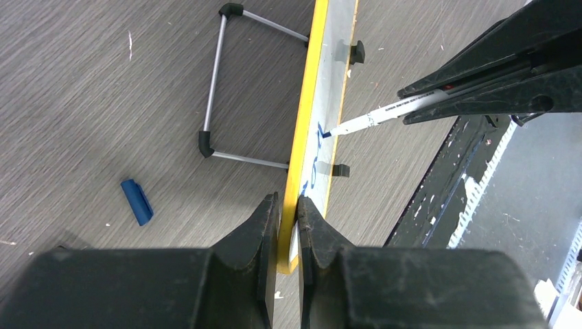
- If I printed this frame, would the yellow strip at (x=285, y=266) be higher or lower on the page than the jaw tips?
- Lower
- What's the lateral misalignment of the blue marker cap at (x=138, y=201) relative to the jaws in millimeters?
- Left by 132 millimeters
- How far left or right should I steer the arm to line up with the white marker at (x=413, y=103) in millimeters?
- Right by 80 millimeters
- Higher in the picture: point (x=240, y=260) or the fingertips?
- The fingertips
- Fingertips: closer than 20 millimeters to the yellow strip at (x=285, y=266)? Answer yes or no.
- No
